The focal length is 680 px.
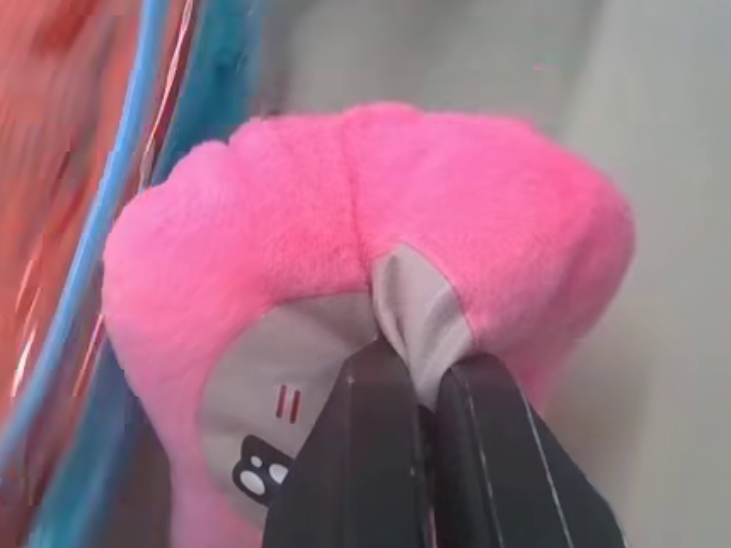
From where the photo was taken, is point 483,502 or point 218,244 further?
point 218,244

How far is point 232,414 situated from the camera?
9.7 cm

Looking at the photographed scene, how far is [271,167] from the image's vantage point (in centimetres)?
10.4

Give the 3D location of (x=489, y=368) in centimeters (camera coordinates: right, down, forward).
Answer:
(1.5, 1.1, 8.0)

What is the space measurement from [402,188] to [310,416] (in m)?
0.04

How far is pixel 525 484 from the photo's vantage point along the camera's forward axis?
6.4cm

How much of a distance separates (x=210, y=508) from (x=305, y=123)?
0.07m

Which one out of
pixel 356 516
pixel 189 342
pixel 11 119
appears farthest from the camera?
pixel 11 119

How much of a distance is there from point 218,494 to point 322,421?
0.04 meters

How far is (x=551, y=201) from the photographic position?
0.10 metres

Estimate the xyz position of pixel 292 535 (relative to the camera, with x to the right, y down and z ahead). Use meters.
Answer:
(-0.007, 0.024, 0.061)

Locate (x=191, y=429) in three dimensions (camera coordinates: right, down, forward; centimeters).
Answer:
(-2.6, 2.3, 9.9)

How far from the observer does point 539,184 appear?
0.10 metres

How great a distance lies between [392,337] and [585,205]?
3.5 cm

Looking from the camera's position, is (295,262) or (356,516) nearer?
(356,516)

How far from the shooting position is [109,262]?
100mm

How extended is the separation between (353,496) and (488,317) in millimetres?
33

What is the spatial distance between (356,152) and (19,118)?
11.2 centimetres

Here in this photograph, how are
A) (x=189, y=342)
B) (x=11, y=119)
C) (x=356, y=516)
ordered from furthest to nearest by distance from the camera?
1. (x=11, y=119)
2. (x=189, y=342)
3. (x=356, y=516)

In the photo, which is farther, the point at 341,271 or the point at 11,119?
the point at 11,119

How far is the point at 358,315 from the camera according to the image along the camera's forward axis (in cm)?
9.4

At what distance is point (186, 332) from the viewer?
9.4 cm

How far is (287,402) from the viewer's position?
0.10m
